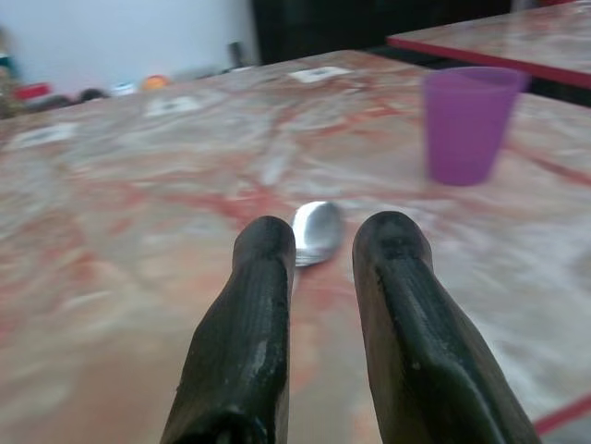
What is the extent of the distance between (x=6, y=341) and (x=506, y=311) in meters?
0.297

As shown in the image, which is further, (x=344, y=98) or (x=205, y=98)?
(x=205, y=98)

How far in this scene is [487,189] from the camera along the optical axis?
0.303 m

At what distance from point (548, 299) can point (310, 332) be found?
13.1 cm

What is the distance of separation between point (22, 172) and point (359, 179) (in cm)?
44.3

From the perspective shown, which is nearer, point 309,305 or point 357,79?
point 309,305

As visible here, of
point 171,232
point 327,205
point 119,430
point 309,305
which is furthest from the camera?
point 171,232

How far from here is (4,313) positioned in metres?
0.254

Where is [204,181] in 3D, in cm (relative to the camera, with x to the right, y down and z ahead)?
(-9.6, -4.3, 38.4)

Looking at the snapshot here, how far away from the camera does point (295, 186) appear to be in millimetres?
347

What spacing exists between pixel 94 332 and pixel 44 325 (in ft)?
0.132

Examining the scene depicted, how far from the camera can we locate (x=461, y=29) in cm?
89.6

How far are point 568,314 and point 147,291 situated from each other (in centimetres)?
25.0

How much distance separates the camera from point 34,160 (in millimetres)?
519

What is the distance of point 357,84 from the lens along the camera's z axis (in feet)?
2.021

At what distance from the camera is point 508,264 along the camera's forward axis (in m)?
0.229

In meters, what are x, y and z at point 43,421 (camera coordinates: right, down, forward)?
(-0.125, 0.097, 0.182)

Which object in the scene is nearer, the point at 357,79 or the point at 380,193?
the point at 380,193

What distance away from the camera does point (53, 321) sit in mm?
240

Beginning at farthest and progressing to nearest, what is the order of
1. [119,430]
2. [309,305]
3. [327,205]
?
[327,205]
[309,305]
[119,430]

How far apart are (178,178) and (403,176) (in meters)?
0.232

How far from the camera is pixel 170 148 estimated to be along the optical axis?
481 millimetres

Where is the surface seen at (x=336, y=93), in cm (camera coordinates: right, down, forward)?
(6.1, -20.5, 58.9)
